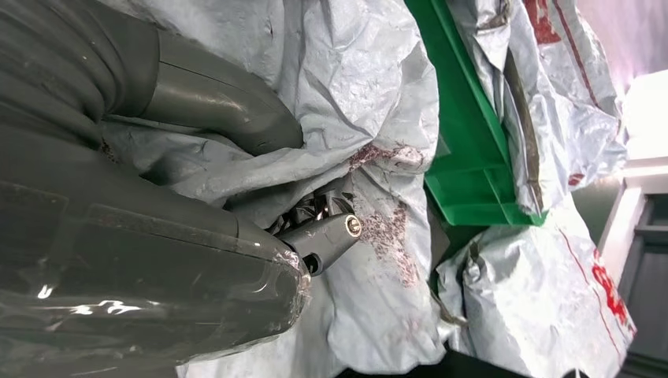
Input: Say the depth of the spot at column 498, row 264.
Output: It's 36.1 centimetres away.
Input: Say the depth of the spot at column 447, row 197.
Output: It's 35.6 centimetres away.
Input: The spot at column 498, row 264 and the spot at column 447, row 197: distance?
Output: Close to 9.2 centimetres.
